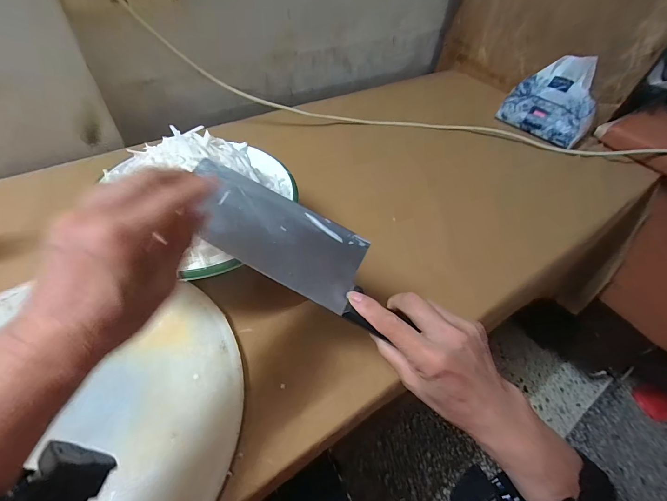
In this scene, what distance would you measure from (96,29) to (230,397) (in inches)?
25.69

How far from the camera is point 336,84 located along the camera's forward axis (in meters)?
0.90

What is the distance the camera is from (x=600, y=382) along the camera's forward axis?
3.638 ft

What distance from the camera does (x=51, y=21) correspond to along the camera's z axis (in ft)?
1.50

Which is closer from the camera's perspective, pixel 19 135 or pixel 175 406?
pixel 175 406

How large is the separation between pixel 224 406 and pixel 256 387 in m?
0.04

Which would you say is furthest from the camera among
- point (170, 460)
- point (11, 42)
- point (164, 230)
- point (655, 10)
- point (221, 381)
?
point (655, 10)

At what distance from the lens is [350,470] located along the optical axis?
89.3 centimetres

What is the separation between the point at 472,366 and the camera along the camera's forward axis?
233 mm

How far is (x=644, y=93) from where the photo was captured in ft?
2.56

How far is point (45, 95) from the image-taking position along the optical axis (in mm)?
496

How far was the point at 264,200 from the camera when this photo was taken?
0.31 m

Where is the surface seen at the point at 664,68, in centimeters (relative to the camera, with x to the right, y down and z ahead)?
(69.3, -38.0, 70.1)

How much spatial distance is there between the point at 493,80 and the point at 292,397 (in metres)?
1.00

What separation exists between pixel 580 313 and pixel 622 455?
1.525ft

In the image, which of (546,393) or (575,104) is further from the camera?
(546,393)

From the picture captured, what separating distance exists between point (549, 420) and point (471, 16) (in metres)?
1.25

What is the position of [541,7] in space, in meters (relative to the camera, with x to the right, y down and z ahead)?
(0.473, -0.555, 0.759)

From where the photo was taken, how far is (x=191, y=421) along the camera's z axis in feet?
0.97

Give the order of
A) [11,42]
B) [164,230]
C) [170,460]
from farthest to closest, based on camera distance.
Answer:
[11,42] > [170,460] > [164,230]

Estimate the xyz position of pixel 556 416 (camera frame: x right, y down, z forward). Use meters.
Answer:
(0.727, 0.544, 1.046)

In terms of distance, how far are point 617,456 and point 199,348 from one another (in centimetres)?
128.6

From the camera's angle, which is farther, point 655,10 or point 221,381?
point 655,10
